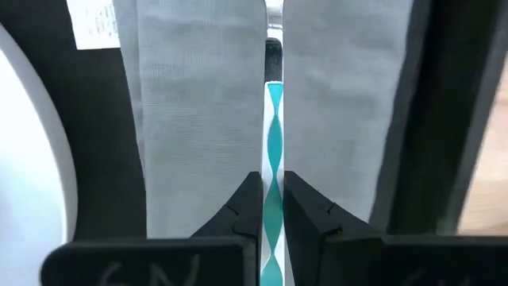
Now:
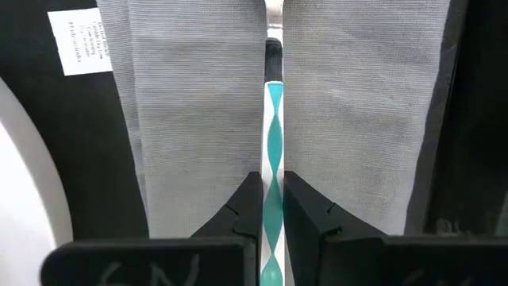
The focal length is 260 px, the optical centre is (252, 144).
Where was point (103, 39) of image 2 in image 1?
[112, 17]
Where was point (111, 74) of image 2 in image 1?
[119, 51]
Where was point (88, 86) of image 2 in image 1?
[97, 61]
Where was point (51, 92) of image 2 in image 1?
[64, 65]
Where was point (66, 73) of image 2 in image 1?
[78, 47]
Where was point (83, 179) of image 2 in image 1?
[89, 148]
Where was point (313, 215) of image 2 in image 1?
on the gripper
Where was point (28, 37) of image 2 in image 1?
[46, 14]
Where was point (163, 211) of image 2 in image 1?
[160, 180]
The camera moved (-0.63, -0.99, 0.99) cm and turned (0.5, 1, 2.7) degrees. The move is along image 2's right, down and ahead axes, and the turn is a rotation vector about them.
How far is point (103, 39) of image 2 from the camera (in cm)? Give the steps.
Same point in image 1: (112, 17)
Lens distortion: small
Corrected for the turn = (112, 17) rotated by (-0.5, -1, -2.7) degrees = (101, 25)
Disparity in y = 25 - 39 = -14 px
Pixels from centre = 25 - 144 = -119 px
Depth = (focal length × move down - pixels from centre × move ahead) / disparity = (260 × (-0.99) - (-119) × 0.99) / (-14) = (-257.4 - (-117.81)) / (-14) = -139.59 / (-14) = 10.0 cm
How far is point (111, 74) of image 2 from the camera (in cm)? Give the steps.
Same point in image 1: (119, 51)
Lens distortion: small
Corrected for the turn = (119, 51) rotated by (-0.5, -1, -2.7) degrees = (109, 59)
Disparity in y = 59 - 74 = -15 px
Pixels from centre = 59 - 144 = -85 px
Depth = (focal length × move down - pixels from centre × move ahead) / disparity = (260 × (-0.99) - (-85) × 0.99) / (-15) = (-257.4 - (-84.15)) / (-15) = -173.25 / (-15) = 11.6 cm
